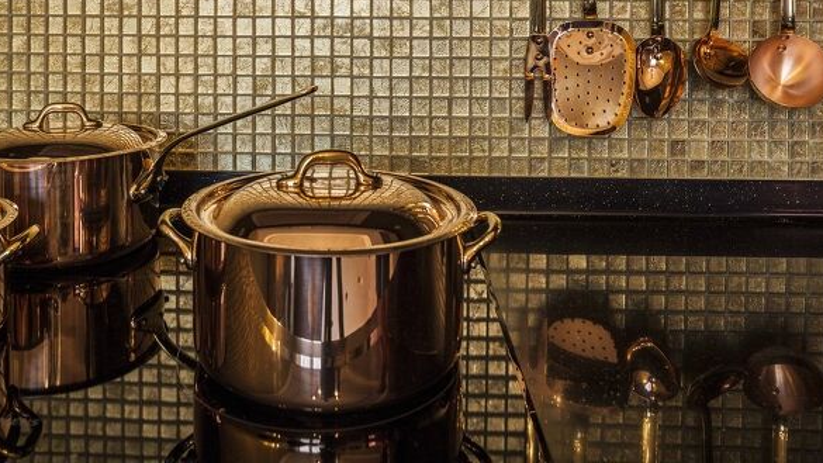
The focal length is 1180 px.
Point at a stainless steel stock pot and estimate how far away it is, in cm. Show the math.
Location: (328, 283)
Edges: (196, 283), (463, 277)
Apparent span = √((463 − 196)² + (283 − 277)²) = 267 px
Physical span ≈ 21.7 cm
Distance = focal length × physical span ÷ apparent span = 1180 × 21.7 ÷ 267 = 95.9 cm
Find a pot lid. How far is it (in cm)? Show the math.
Location: (329, 210)
Edges: (180, 213), (473, 210)
Apparent span = √((473 − 180)² + (213 − 210)²) = 293 px
Physical span ≈ 24.9 cm
Distance = focal length × physical span ÷ apparent span = 1180 × 24.9 ÷ 293 = 100.3 cm
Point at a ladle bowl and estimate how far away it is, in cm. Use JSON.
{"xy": [791, 71], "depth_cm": 135.4}
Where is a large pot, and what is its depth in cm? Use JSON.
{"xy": [79, 179], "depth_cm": 119.2}
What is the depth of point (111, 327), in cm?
112.3
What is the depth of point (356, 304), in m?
0.928
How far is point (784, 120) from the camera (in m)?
1.389
